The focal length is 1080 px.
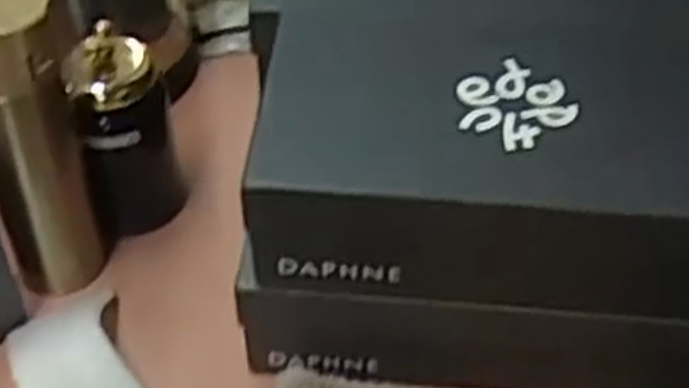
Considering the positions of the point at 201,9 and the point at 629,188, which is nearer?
the point at 629,188

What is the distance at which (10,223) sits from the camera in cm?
73.0

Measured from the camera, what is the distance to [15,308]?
2.411ft

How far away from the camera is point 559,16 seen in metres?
0.690

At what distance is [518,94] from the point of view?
2.111ft

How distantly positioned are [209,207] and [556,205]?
34.8cm

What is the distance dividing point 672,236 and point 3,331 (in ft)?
1.458

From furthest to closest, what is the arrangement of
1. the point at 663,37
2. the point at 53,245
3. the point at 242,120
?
the point at 242,120, the point at 53,245, the point at 663,37

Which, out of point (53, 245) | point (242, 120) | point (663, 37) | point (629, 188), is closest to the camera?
point (629, 188)

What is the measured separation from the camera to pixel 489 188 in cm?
58.8

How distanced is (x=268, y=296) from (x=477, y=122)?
0.167 m

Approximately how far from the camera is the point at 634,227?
1.928 ft

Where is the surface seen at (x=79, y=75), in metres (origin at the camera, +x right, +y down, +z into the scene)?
(-0.175, -0.078, 0.717)

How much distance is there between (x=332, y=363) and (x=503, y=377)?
0.112 meters

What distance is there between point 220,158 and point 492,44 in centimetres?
29.6

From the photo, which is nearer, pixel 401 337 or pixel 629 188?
pixel 629 188

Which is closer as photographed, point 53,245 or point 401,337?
point 401,337

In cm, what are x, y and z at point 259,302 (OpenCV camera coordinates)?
(-5.3, 6.7, 67.2)

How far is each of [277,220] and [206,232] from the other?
0.237m

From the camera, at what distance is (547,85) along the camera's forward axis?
64.0 centimetres

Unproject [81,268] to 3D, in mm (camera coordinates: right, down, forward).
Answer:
(-189, 54, 784)

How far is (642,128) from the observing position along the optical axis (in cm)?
62.1

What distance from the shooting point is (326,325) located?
682mm
